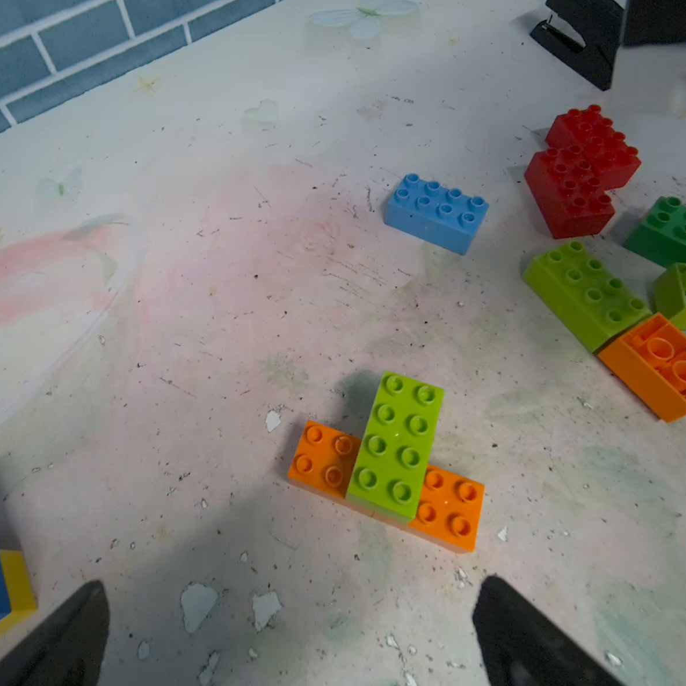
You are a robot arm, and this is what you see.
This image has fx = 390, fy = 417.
1. If a conveyor moved the lime brick seen at (391, 464) sideways until it reached the gripper, would it carry the lime brick seen at (391, 464) left or right in the camera image?
a. left
b. right
a.
2. Suppose we store range-from-camera for the finished block seen at (429, 211) and the lime brick seen at (391, 464). Which gets the minimum of the two ranges, the lime brick seen at (391, 464) or the finished block seen at (429, 211)?
a. the lime brick
b. the finished block
a.
